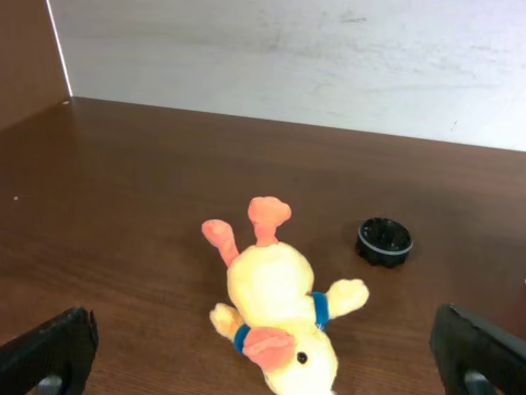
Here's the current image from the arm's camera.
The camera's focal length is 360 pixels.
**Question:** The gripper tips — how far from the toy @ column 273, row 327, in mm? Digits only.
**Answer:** 141

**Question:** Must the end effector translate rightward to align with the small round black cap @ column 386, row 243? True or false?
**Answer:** True.

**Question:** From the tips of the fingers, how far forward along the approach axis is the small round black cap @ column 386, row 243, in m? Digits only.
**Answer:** 0.226

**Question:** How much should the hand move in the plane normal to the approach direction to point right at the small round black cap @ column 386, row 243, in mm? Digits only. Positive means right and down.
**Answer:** 118, 122

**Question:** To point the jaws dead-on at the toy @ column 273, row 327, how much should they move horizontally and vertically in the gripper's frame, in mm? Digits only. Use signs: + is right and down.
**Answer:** 5, 102

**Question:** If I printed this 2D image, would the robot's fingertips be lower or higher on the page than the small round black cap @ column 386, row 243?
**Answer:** Lower.

